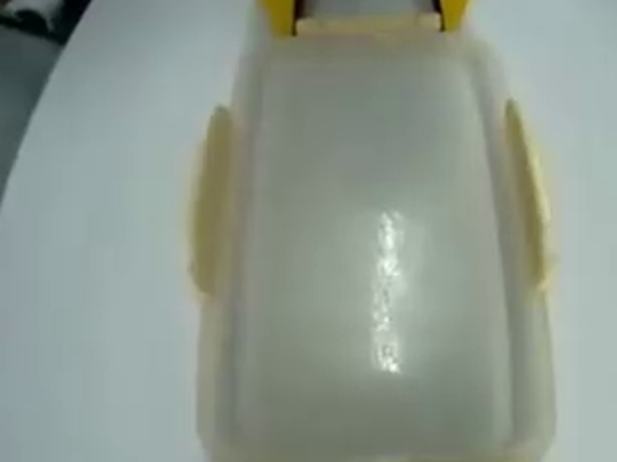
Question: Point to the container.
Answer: (378, 276)

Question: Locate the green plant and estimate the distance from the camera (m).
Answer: There isn't a green plant in this view.

